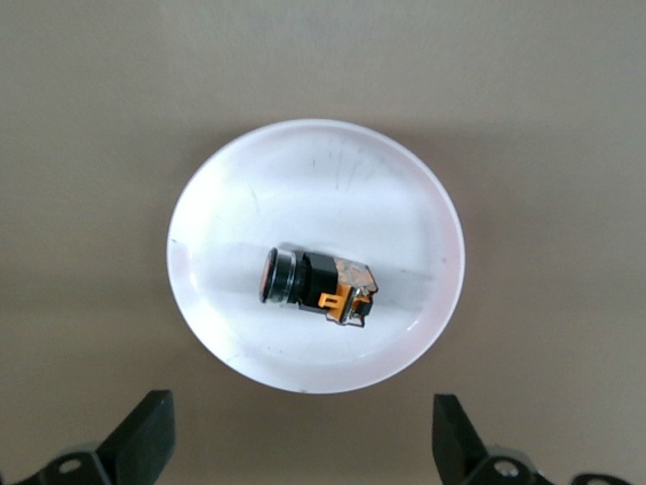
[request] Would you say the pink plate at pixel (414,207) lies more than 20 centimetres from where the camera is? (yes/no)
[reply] yes
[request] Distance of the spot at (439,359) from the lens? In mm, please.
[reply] roughly 320 millimetres
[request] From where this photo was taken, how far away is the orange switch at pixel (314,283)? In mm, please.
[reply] roughly 261 millimetres
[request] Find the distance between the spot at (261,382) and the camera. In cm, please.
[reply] roughly 30.9 centimetres
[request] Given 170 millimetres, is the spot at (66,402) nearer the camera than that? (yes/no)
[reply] no
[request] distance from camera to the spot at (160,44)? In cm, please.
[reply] roughly 25.4 centimetres
